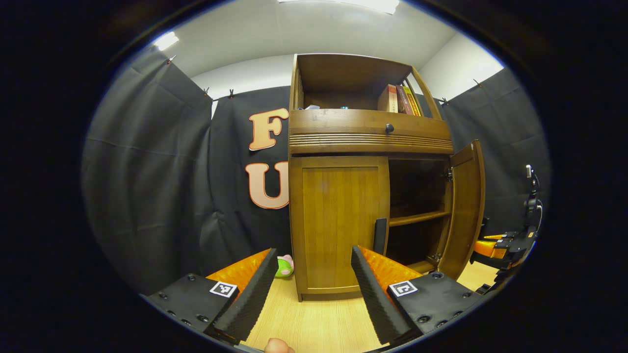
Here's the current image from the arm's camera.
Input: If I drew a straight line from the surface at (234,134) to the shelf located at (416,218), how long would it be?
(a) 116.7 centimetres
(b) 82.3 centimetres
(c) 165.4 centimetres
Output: (a)
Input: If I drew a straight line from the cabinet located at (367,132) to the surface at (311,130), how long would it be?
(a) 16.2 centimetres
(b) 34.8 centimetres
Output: (a)
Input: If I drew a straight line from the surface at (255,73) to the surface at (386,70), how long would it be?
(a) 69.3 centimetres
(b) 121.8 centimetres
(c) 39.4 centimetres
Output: (b)
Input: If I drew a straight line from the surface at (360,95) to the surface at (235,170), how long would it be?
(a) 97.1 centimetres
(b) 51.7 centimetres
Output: (a)
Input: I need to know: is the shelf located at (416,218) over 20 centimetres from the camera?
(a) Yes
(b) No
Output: (a)
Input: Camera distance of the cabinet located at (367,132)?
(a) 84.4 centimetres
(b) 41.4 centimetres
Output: (b)
